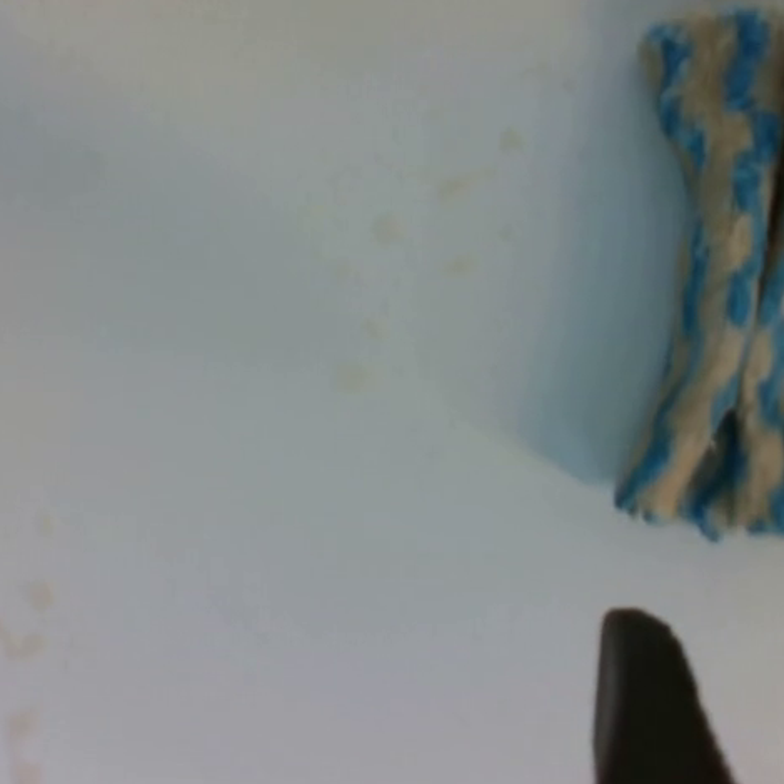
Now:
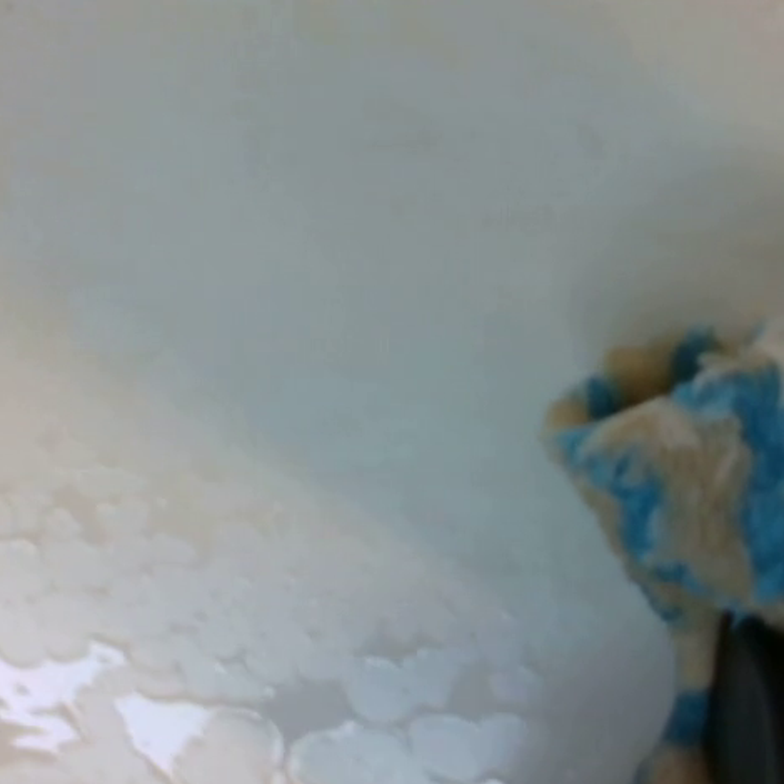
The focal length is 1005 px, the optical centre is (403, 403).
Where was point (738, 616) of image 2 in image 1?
on the gripper
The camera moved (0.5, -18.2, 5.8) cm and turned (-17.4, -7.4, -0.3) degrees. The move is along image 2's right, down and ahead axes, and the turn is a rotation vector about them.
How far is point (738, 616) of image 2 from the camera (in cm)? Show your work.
In image 1: it moves with the camera, so can't triangulate
Estimated depth ≈ 11.3 cm
